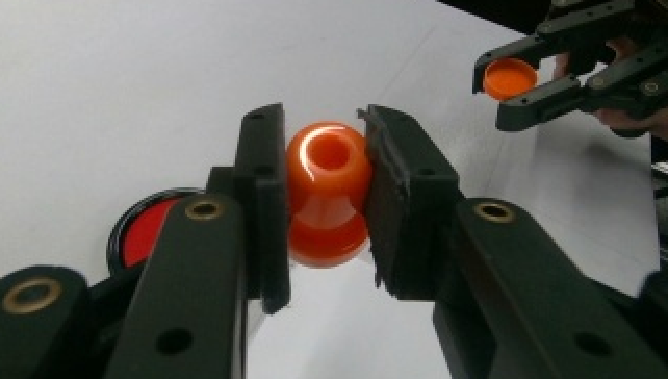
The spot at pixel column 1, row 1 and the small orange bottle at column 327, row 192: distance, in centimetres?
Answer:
34.9 centimetres or so.
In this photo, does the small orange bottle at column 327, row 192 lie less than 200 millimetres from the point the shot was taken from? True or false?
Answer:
True
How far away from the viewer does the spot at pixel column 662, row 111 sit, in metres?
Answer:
The spot at pixel column 662, row 111 sits about 0.269 metres away.
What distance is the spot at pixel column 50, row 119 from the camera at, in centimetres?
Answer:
Approximately 24.5 centimetres.
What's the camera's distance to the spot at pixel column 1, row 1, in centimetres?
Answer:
30.5 centimetres, roughly.
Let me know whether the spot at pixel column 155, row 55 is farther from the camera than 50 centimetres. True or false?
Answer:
False
